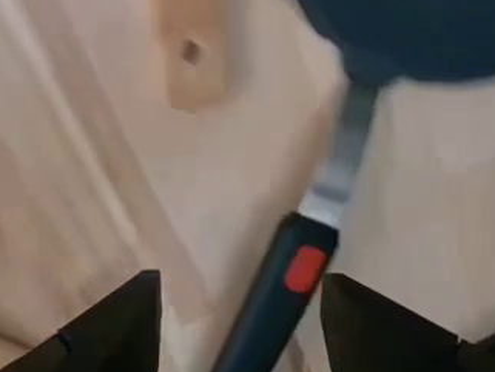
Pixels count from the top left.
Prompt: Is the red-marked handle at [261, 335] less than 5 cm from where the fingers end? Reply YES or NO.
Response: NO

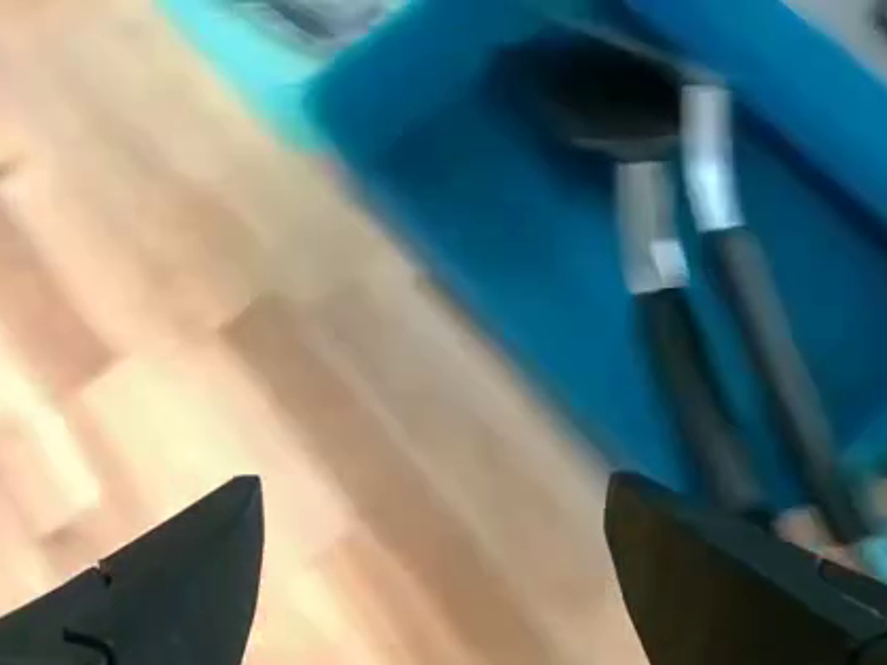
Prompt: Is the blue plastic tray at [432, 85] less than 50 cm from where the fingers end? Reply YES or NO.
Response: YES

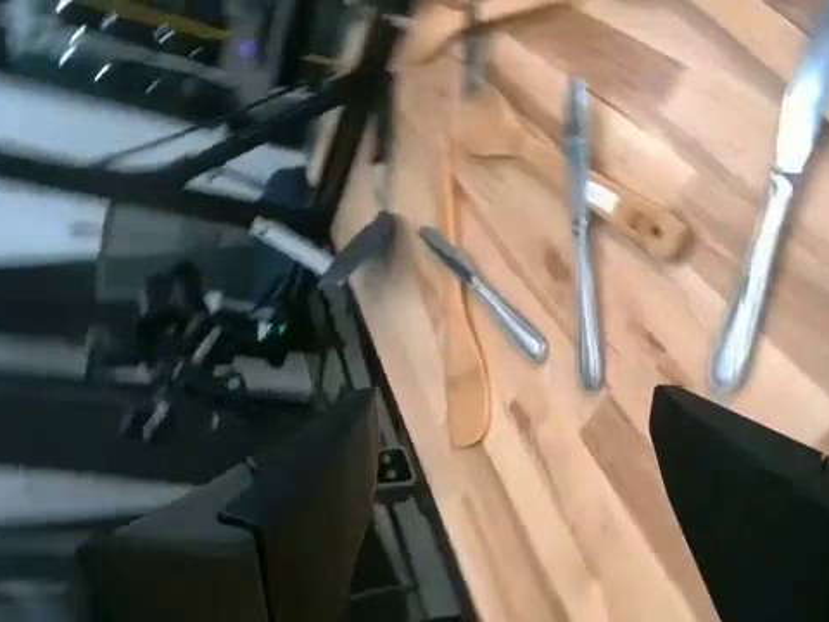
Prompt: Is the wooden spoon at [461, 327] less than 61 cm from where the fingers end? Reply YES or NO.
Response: YES

